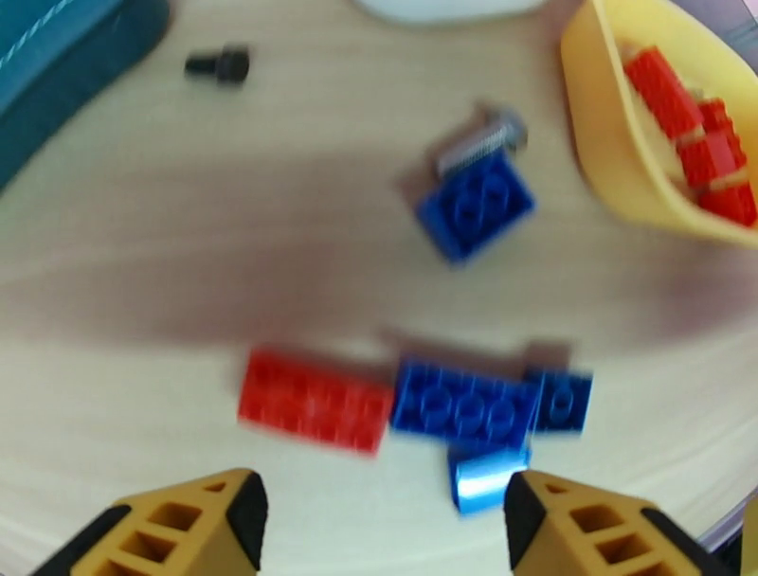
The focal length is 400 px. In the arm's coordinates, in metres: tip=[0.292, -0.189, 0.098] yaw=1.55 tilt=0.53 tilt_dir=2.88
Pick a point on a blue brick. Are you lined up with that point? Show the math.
Blue brick: at (469, 410)
Going straight down, the gripper lands at: (361, 416)
Error right in the picture ≈ 0.049 m
Error up in the picture ≈ 0.001 m
Picture right, in the arm's axes = (cos(yaw), sin(yaw)) = (cos(1.55), sin(1.55)) = (0.021, 1.000)
Picture up, in the arm's axes = (-sin(yaw), cos(yaw)) = (-1.000, 0.021)
Move = error right * picture right + error up * picture up = 0.049 * (0.021, 1.000) + 0.001 * (-1.000, 0.021) = (0.000, 0.049) m
New position = tip + move = (0.292, -0.189) + (0.000, 0.049) = (0.292, -0.140) m
Length of the move = sqrt(0.000^2 + 0.049^2) = 0.049 m
Lined up (within 0.02 m)? 0.049 >= 0.02, so no
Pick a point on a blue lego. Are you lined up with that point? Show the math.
Blue lego: at (482, 201)
Going straight down, the gripper lands at: (361, 416)
Error right in the picture ≈ 0.053 m
Error up in the picture ≈ 0.094 m
Picture right, in the arm's axes = (cos(yaw), sin(yaw)) = (cos(1.55), sin(1.55)) = (0.021, 1.000)
Picture up, in the arm's axes = (-sin(yaw), cos(yaw)) = (-1.000, 0.021)
Move = error right * picture right + error up * picture up = 0.053 * (0.021, 1.000) + 0.094 * (-1.000, 0.021) = (-0.093, 0.055) m
New position = tip + move = (0.292, -0.189) + (-0.093, 0.055) = (0.199, -0.134) m
Length of the move = sqrt((-0.093)^2 + 0.055^2) = 0.108 m
Lined up (within 0.02 m)? 0.108 >= 0.02, so no
